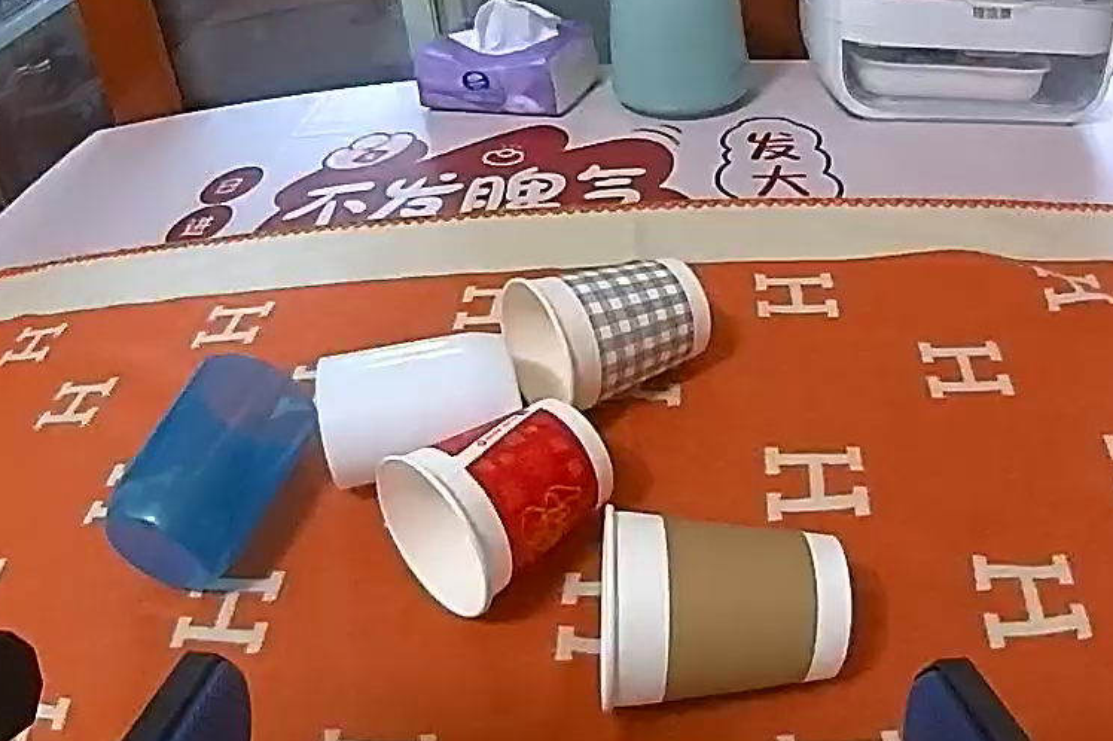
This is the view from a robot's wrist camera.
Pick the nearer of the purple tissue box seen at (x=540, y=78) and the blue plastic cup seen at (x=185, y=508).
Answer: the blue plastic cup
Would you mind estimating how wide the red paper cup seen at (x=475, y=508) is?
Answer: 59 millimetres
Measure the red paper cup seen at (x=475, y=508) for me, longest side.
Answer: 99 millimetres
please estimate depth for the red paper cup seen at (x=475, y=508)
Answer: 343 millimetres
